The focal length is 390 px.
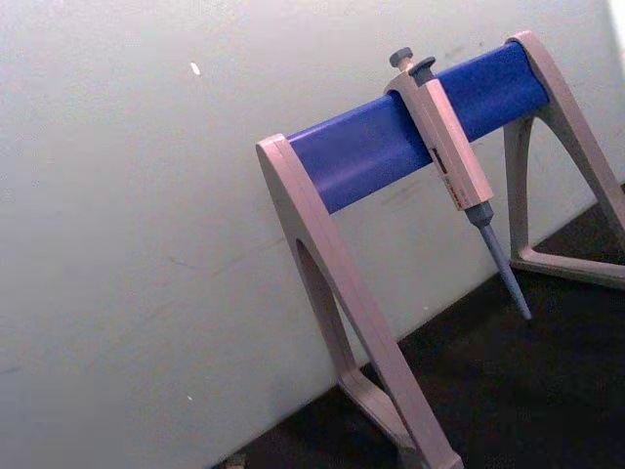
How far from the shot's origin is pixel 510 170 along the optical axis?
1.406 ft

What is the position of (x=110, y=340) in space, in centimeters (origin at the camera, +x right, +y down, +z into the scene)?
(-20.7, 11.4, 39.0)

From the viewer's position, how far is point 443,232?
0.498 m

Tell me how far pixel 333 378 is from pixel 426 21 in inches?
17.92

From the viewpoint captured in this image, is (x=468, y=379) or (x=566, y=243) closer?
(x=468, y=379)

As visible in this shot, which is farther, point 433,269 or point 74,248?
point 433,269

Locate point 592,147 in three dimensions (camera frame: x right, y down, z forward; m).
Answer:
(0.241, -0.071, 0.330)

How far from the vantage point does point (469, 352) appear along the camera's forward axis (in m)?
0.404

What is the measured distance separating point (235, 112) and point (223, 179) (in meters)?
0.071

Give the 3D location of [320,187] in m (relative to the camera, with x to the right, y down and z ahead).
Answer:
(0.005, -0.030, 0.283)

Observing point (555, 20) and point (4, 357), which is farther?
point (555, 20)

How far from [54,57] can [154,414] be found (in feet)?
1.207

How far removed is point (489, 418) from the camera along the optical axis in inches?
12.78

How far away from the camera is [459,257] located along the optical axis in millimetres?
510

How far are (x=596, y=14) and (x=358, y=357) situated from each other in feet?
1.957

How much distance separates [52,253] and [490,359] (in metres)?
0.440

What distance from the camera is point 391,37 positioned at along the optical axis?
45.5cm

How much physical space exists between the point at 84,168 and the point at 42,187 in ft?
0.130

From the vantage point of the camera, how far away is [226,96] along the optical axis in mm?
398

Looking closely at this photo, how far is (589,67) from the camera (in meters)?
0.570

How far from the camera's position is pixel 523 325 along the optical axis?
402mm
